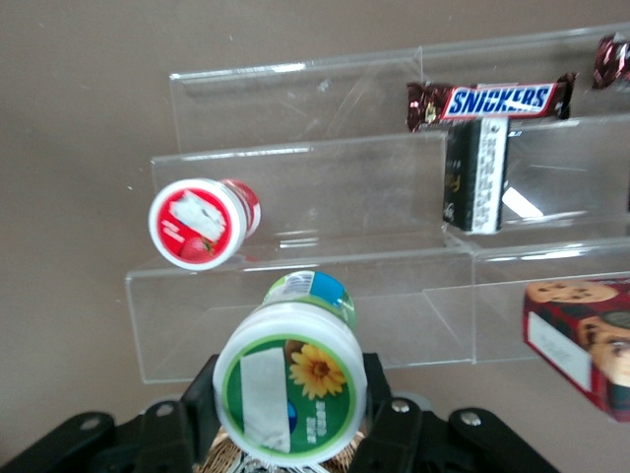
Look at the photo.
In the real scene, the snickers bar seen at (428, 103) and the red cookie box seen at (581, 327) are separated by 22.2 cm, point to point.
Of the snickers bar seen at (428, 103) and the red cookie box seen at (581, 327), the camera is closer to the red cookie box.
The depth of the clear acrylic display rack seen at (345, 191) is 38.2 cm.
